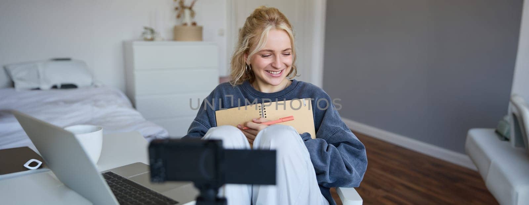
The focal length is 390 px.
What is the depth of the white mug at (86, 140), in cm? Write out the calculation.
Opposite edges: (66, 126), (97, 162)
Physical size ~ 11.7 cm
Apparent size = sqrt((97 - 66)**2 + (162 - 126)**2) = 48 px
Distance = focal length * physical size / apparent size = 390 * 11.7 / 48 = 95.1 cm
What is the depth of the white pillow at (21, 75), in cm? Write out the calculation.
Opposite edges: (4, 70), (38, 70)
Physical size ~ 24.8 cm
Apparent size = 38 - 4 = 34 px
Distance = focal length * physical size / apparent size = 390 * 24.8 / 34 = 284.5 cm
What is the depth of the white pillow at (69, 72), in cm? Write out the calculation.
Opposite edges: (39, 76), (92, 74)
Physical size ~ 39.5 cm
Apparent size = sqrt((92 - 39)**2 + (76 - 74)**2) = 53 px
Distance = focal length * physical size / apparent size = 390 * 39.5 / 53 = 290.7 cm
